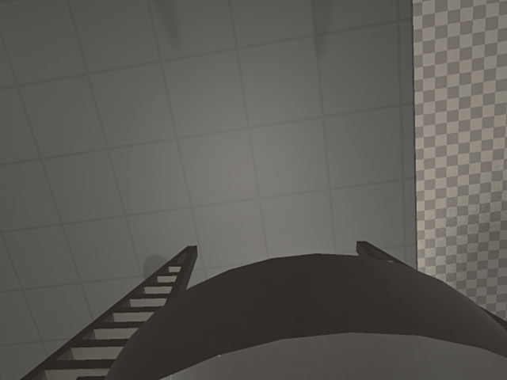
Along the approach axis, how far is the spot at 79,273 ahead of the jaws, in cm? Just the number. 7
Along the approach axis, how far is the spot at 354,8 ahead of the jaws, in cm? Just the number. 6
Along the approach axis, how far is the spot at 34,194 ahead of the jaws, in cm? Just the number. 7
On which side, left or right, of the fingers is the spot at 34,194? left
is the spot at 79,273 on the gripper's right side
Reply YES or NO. NO
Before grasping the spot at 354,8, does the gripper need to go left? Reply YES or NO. NO
